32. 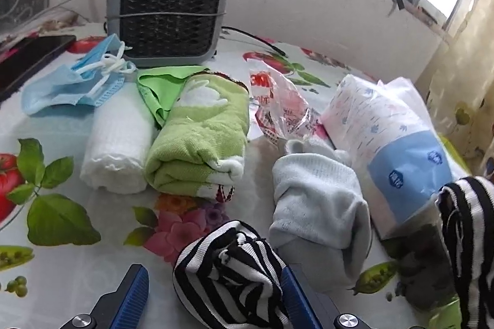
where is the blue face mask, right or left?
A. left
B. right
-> A
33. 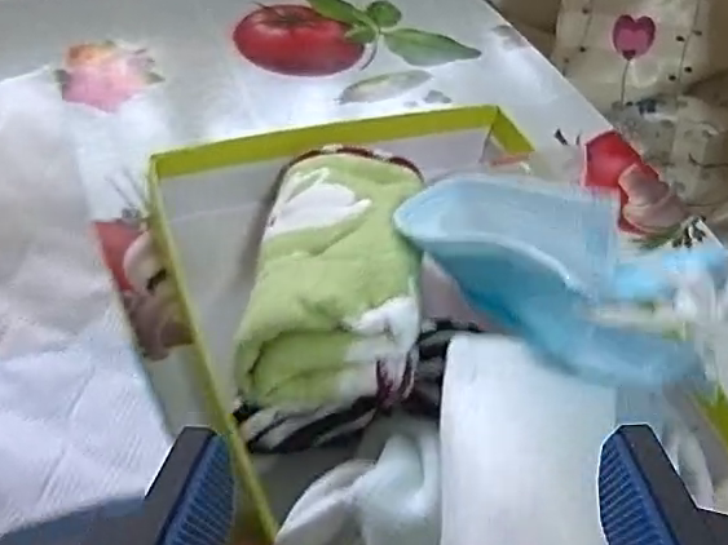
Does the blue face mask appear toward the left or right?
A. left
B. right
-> B
